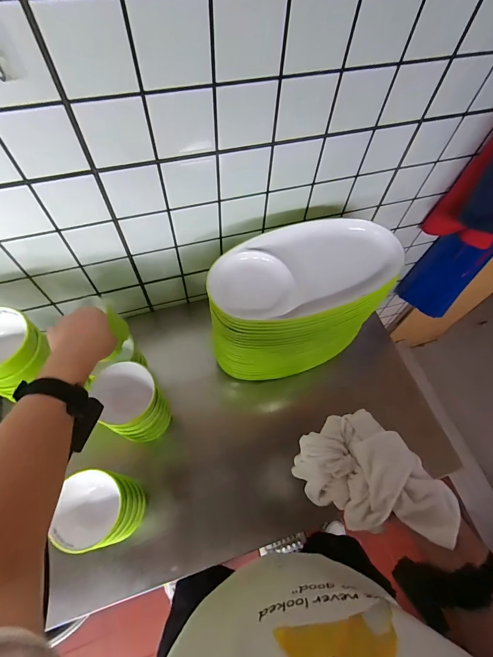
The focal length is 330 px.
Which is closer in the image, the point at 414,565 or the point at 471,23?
the point at 414,565

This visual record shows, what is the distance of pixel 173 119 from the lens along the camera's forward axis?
0.50m

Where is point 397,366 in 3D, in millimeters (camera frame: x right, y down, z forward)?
(414, 104, 893)

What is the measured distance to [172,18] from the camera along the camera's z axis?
1.304 feet

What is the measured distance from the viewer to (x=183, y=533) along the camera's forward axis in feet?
2.21

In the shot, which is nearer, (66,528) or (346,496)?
(346,496)

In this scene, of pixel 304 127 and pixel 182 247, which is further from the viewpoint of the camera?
pixel 182 247

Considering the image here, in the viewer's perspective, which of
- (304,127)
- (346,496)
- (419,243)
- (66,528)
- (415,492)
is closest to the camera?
(415,492)

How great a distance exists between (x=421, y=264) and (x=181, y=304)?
0.95 m

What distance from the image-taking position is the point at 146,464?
72.2 cm

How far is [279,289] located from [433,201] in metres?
0.71

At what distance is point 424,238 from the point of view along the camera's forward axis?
3.988 ft

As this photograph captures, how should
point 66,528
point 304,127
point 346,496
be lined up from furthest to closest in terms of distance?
point 304,127 > point 66,528 > point 346,496

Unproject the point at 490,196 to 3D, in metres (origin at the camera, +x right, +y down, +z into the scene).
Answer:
(0.605, -0.328, 0.807)

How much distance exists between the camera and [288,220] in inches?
30.74

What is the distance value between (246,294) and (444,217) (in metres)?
0.76

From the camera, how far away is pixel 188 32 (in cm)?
41.4

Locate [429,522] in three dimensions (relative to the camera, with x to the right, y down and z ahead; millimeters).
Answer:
(211, 223, 374)

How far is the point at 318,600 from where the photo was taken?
378mm

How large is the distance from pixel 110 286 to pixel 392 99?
69.3cm

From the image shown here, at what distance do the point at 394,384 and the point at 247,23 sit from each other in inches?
32.50

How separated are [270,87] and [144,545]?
34.06 inches

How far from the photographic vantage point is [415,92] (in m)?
0.60
